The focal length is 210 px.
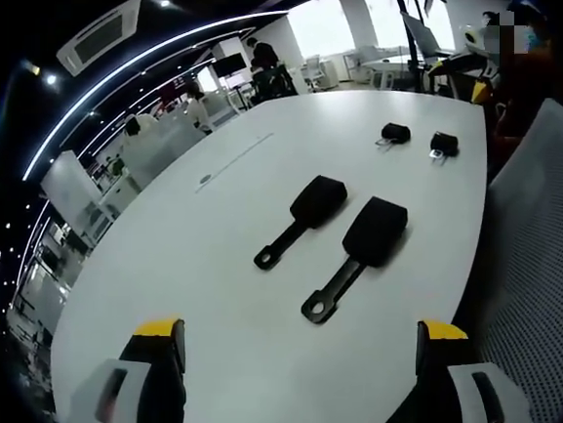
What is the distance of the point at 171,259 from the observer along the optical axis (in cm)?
35.1

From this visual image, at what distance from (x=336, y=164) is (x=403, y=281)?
0.244 metres

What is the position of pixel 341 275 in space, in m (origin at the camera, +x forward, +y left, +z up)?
(0.204, -0.062, -0.068)

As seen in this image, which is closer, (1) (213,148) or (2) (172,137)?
(1) (213,148)

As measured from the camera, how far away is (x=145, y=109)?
13.539ft

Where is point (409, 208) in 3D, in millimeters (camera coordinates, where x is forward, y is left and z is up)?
(232, -165, 5)

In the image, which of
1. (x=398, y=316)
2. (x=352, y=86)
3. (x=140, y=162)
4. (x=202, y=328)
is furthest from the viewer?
(x=352, y=86)

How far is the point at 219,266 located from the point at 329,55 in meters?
4.811

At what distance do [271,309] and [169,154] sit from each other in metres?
1.073

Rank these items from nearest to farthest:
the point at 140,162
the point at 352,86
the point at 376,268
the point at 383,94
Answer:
the point at 376,268 < the point at 383,94 < the point at 140,162 < the point at 352,86

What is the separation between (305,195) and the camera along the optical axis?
0.923ft

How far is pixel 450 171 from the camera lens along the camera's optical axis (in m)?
0.244

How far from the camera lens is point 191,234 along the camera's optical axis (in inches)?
14.87

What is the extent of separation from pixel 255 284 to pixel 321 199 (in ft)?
0.450

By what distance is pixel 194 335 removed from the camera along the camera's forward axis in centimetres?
21.8

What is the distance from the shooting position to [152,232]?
0.468 meters

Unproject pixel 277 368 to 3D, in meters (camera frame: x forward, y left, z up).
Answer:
(0.160, 0.007, -0.153)

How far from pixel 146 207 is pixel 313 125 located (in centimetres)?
61.5

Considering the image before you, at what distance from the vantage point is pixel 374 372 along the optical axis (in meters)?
0.125

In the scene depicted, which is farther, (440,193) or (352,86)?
(352,86)

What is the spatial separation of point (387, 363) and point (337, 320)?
0.222ft

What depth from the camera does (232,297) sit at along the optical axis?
24.2cm

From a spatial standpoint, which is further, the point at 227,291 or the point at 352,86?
the point at 352,86
